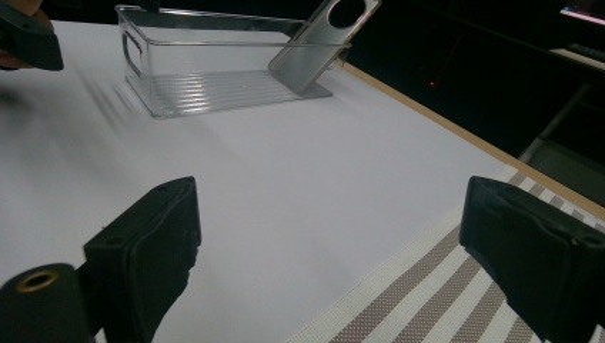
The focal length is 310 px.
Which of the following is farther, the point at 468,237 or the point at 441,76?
the point at 441,76

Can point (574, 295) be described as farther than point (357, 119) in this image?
No

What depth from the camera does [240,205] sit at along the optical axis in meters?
0.234

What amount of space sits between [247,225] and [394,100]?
362 millimetres

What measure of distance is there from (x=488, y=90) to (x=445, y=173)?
1.439 meters

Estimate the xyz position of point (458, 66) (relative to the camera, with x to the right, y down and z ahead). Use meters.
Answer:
(0.848, -0.567, 1.669)

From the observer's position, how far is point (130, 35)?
279 millimetres

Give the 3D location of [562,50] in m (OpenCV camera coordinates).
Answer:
(0.922, -0.426, 1.089)

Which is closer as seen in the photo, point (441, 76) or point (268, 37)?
point (268, 37)

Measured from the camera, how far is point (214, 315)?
0.165m

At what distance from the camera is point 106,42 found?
0.400 meters

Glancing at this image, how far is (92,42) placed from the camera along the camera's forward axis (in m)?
0.390

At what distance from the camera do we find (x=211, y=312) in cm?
16.6

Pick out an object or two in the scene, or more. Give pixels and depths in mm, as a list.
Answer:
- plate (323, 47): 393 mm
- bin (214, 86): 374 mm

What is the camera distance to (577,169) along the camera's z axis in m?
1.348

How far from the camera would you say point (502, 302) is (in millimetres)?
218

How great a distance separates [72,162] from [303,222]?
0.175 meters

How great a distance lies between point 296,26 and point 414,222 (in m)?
0.326
